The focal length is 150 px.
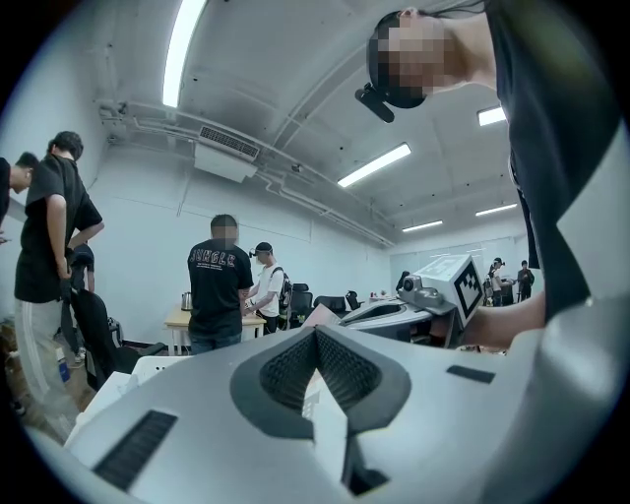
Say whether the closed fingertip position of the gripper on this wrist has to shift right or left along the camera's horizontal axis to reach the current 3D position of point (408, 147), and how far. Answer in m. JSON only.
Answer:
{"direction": "right", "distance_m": 1.208}

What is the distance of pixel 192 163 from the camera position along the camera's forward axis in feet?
6.588

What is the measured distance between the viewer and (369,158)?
2759mm

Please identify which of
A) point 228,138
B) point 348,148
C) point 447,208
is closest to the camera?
point 228,138

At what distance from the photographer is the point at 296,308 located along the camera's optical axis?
2.837m

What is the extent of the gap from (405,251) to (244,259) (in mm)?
5859

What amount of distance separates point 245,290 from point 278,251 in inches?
81.33

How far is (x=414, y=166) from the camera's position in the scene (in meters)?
2.794

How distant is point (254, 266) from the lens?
2.617m

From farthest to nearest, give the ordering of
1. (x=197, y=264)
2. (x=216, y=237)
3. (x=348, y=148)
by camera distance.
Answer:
(x=348, y=148), (x=216, y=237), (x=197, y=264)

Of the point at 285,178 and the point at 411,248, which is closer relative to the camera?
the point at 285,178

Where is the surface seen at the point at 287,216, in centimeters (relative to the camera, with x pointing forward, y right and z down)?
(328.8, -61.0, -82.3)

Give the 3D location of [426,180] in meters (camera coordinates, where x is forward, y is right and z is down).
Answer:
(3.147, 2.960, -1.895)

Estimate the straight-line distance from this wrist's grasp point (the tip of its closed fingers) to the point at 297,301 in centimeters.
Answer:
300.8

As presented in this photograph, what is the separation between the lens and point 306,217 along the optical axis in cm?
362.6

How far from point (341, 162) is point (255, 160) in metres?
1.797

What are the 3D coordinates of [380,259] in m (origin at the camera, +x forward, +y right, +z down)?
(5.784, 2.699, 0.300)

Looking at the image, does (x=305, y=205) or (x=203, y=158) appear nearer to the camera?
(x=203, y=158)

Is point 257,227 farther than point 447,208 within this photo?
No

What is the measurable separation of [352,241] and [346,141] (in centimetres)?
294.6

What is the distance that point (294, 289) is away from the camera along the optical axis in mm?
3045

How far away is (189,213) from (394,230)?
663.0cm

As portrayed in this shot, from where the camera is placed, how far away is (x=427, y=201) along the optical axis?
4016 millimetres

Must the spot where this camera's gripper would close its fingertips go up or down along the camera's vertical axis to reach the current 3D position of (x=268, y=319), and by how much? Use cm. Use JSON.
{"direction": "down", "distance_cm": 86.1}

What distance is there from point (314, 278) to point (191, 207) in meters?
2.895

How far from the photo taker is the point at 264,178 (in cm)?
238.4

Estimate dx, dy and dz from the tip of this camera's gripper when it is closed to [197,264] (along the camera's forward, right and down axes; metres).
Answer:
(0.674, -0.741, 0.023)
